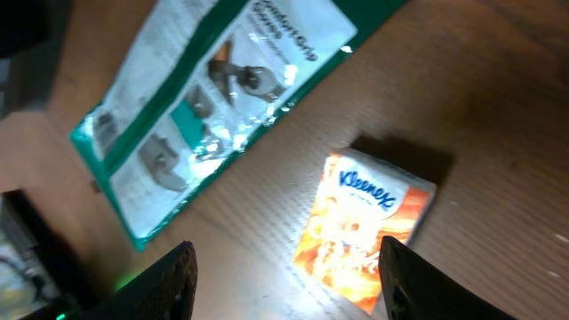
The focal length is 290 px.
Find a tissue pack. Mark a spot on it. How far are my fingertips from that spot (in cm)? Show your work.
Where the fingertips would meet: at (281, 264), depth ≈ 9.5 cm
Tissue pack: at (369, 226), depth ≈ 13.8 cm
Forward = object depth - fingertip depth = 13.8 - 9.5 = 4.3 cm
Right of the fingertips ≈ 4.2 cm
Down from the fingertips ≈ -0.3 cm
Straight-line distance = √(forward² + right² + down²) = √(4.3² + 4.2² + (-0.3)²) = 6.0 cm
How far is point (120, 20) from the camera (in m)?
0.250
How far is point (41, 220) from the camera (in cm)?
37.4
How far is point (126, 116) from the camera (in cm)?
24.0
